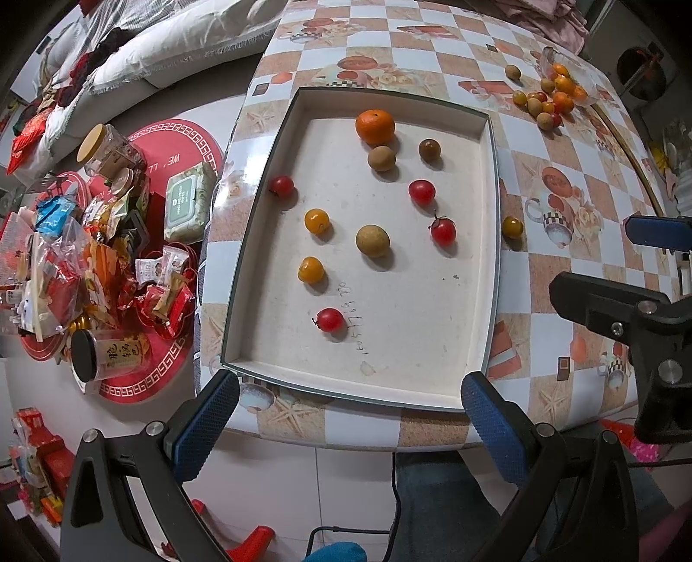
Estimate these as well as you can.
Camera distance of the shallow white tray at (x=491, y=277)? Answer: That's 19.7 cm.
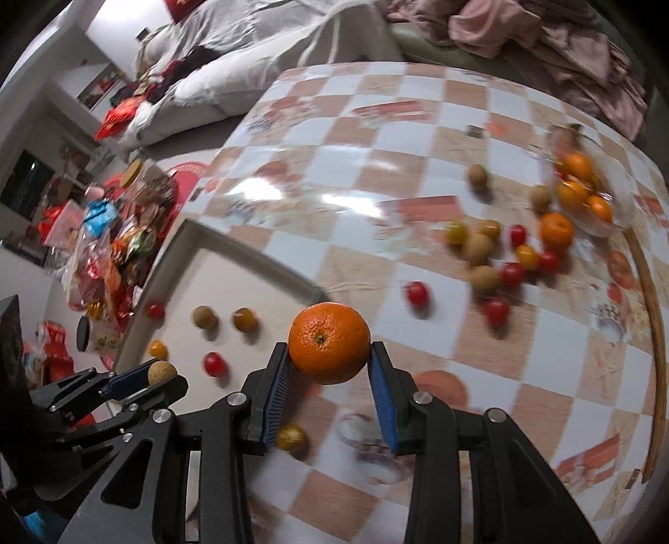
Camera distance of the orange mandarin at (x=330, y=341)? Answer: That's 10.5 cm.
